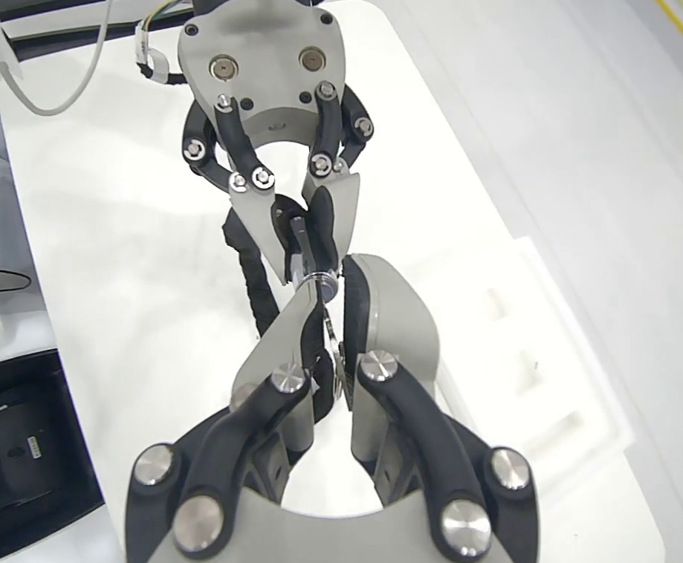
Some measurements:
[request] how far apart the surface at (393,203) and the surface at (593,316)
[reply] 44.5 inches
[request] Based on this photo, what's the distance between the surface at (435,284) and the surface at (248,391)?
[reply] 15.4 inches
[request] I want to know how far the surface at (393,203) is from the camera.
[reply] 20.1 inches
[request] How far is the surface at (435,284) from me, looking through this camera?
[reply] 17.7 inches
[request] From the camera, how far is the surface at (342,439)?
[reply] 16.4 inches
